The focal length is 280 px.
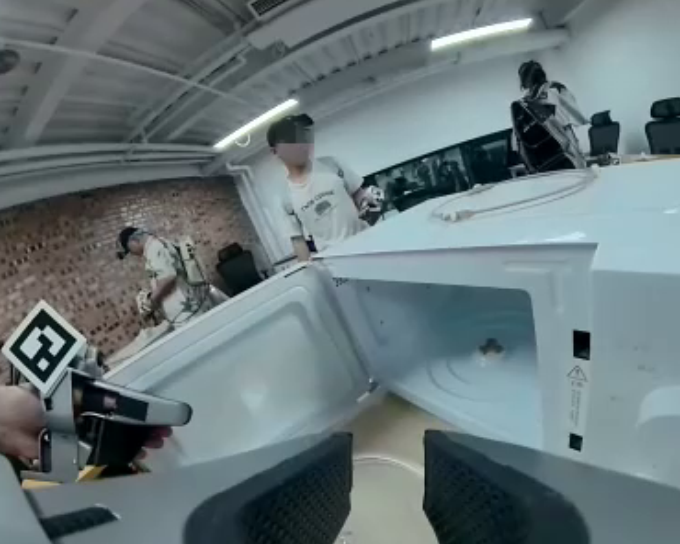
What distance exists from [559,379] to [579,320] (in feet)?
0.186

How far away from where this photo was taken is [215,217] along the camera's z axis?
4343 millimetres

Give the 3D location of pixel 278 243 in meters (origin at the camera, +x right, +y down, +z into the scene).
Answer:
(-1.108, -0.516, 5.024)

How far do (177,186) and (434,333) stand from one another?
434.8 centimetres

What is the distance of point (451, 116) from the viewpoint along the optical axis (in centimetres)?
357.7

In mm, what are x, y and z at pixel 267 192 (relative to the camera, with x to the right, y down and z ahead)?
(-1258, -1375, 4748)

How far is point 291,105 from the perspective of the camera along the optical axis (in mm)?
3097

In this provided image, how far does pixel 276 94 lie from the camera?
3699 mm

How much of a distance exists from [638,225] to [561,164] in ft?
5.472

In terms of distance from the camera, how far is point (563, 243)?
11.4 centimetres

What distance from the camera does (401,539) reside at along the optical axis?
205mm

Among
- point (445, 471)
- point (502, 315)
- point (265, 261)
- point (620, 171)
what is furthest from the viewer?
point (265, 261)

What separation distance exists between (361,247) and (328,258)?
5.8 cm

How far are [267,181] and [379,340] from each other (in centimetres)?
472.2

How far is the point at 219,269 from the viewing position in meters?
3.841

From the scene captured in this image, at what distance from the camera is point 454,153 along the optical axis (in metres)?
3.733

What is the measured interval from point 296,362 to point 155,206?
3888mm

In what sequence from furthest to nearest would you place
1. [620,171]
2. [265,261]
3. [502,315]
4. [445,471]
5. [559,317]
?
[265,261]
[502,315]
[620,171]
[559,317]
[445,471]

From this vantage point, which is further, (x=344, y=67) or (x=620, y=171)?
(x=344, y=67)

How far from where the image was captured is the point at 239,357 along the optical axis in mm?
355

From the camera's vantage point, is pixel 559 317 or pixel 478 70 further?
pixel 478 70

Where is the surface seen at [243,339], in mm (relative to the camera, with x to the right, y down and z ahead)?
(-128, 86, 355)

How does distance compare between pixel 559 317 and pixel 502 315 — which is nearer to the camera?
pixel 559 317
